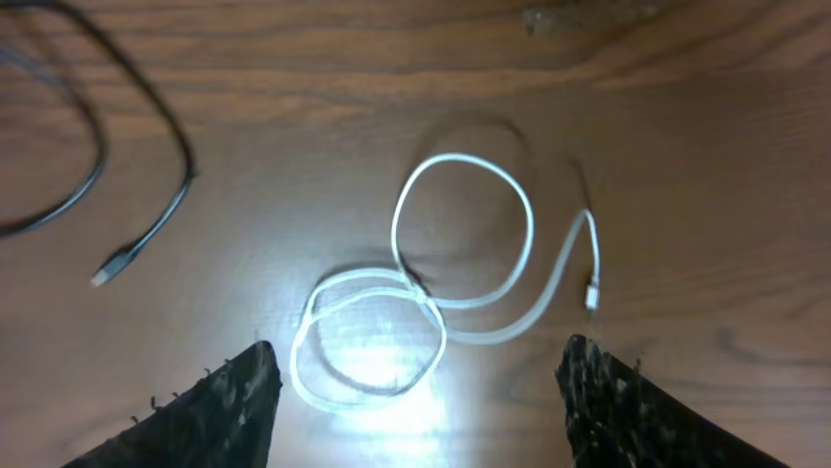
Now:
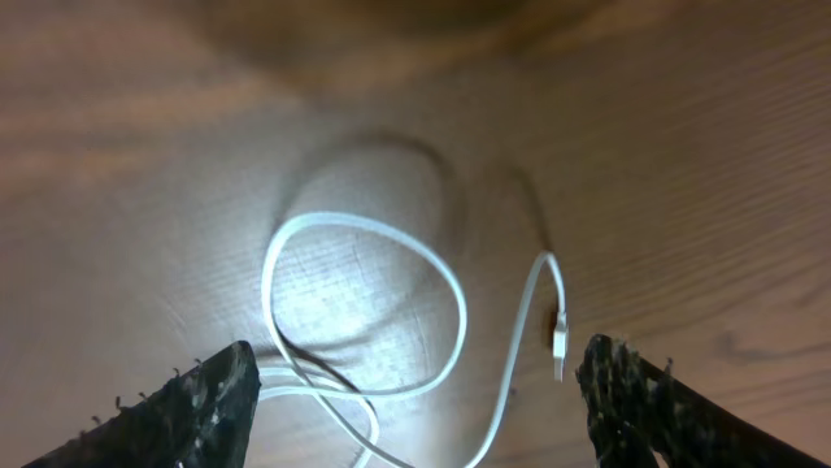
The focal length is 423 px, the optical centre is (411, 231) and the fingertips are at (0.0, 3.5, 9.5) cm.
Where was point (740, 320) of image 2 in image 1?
[738, 319]
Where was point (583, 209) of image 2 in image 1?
[618, 197]
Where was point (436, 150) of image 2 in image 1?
[524, 137]
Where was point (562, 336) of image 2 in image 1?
[595, 292]
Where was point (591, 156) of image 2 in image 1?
[627, 161]
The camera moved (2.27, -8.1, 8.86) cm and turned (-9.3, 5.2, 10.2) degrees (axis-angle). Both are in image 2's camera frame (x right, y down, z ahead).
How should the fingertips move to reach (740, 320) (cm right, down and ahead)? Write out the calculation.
In image 1: (738, 319)
Lens distortion: small
Corrected for the turn = (738, 319) rotated by (9.3, -5.2, -10.2) degrees = (682, 195)
Disparity in y = 195 − 320 = -125 px
Pixels from centre = 195 − 231 = -36 px
Depth = (focal length × move down − pixels from centre × move ahead) ÷ disparity = (423 × (-8.1) − (-36) × 8.86) ÷ (-125) = (-3426.3 − (-318.96)) ÷ (-125) = -3107.34 ÷ (-125) = 24.9 cm
Right of the camera ≈ 19.6 cm
Down from the camera ≈ 5.3 cm
Offset = (right, down, depth) − fingertips = (19.6, 5.3, 24.9) − (0.0, 3.5, 9.5) = (19.6, 1.8, 15.4) cm
Between the fingers? no
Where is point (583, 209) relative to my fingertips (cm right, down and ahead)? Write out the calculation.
In image 1: (618, 197)
Lens distortion: small
Corrected for the turn = (618, 197) rotated by (9.3, -5.2, -10.2) degrees = (563, 96)
Disparity in y = 96 − 209 = -113 px
Pixels from centre = 96 − 231 = -135 px
Depth = (focal length × move down − pixels from centre × move ahead) ÷ disparity = (423 × (-8.1) − (-135) × 8.86) ÷ (-113) = (-3426.3 − (-1196.1)) ÷ (-113) = -2230.2 ÷ (-113) = 19.7 cm
Right of the camera = (x − centre x) × depth ÷ focal length = (583 − 411) × 19.7 ÷ 423 = 8.0 cm
Down from the camera = (y − centre y) × depth ÷ focal length = (209 − 231) × 19.7 ÷ 423 = -1.0 cm
Offset = (right, down, depth) − fingertips = (8.0, -1.0, 19.7) − (0.0, 3.5, 9.5) = (8.0, -4.5, 10.2) cm
Between the fingers? no
